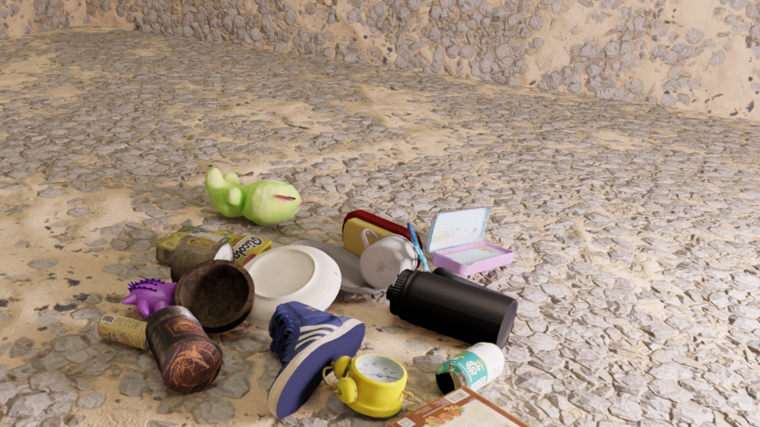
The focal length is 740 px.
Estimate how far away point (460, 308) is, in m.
1.105
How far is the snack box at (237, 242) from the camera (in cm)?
132.4
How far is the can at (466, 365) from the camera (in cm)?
102.2
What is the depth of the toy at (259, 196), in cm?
149.2
